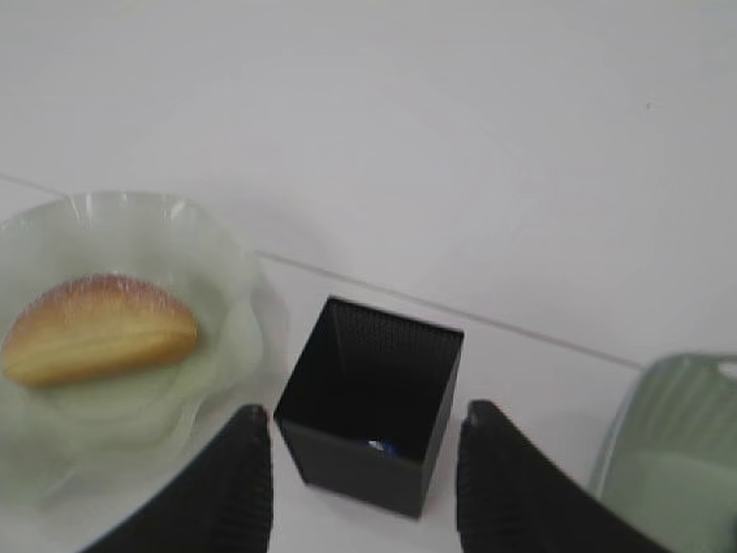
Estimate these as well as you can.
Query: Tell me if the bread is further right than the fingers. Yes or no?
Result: no
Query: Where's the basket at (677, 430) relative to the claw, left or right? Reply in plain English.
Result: My answer: right.
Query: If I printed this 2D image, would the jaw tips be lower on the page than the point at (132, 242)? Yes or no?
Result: Yes.
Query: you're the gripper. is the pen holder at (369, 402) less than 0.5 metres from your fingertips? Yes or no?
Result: yes
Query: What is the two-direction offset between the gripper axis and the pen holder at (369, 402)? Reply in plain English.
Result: The gripper should go 0.008 metres right and 0.154 metres down.
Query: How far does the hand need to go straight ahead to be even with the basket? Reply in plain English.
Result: About 0.193 metres, forward only.
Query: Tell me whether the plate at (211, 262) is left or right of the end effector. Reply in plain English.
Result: My answer: left.
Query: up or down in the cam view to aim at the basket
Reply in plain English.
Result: Camera frame says down.
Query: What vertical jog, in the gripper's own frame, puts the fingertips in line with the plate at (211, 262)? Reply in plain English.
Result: The up/down offset of the plate at (211, 262) from the tool axis, in the gripper's own frame, is 0.089 metres down.
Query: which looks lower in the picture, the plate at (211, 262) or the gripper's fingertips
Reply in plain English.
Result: The gripper's fingertips are lower in the picture.
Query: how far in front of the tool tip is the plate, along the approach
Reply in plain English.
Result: About 0.304 metres along the axis.
